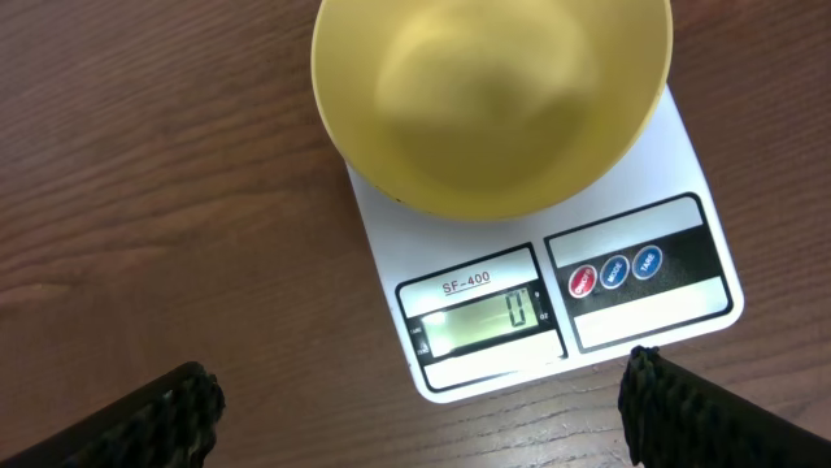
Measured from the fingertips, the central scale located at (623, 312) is 132 millimetres away.
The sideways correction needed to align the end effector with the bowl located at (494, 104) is 33 millimetres right.
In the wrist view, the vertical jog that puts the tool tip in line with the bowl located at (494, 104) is 42 millimetres up.
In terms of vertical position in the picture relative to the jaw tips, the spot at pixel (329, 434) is further down.
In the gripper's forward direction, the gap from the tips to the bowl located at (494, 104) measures 119 millimetres.
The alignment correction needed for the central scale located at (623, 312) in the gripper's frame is 93 millimetres right and 42 millimetres down.
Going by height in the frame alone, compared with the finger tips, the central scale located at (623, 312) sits higher.
